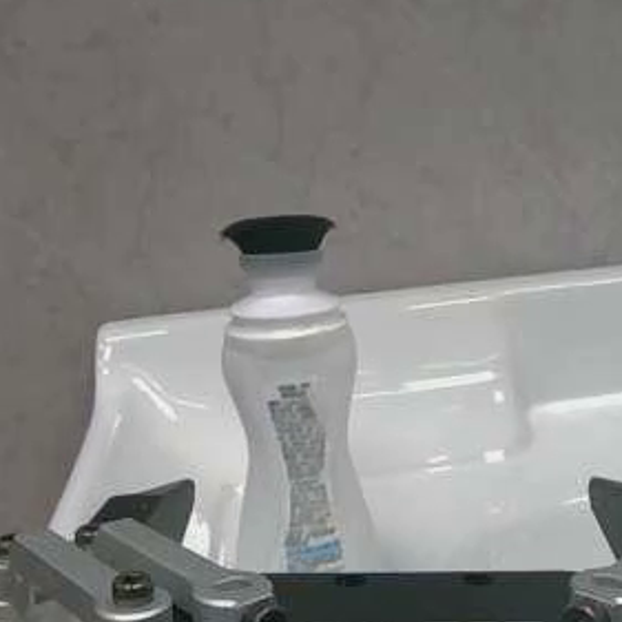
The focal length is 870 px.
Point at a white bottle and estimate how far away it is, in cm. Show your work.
Location: (288, 350)
Edge pixels: (232, 398), (349, 391)
Apparent size = sqrt((349 - 232)**2 + (398 - 391)**2) = 117 px
Actual size ~ 3.7 cm
Depth = focal length * actual size / apparent size = 870 * 3.7 / 117 = 27.5 cm
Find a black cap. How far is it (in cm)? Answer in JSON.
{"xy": [268, 235], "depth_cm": 27.2}
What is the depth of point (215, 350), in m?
0.45
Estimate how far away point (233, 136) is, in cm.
45.3
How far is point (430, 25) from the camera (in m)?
0.45
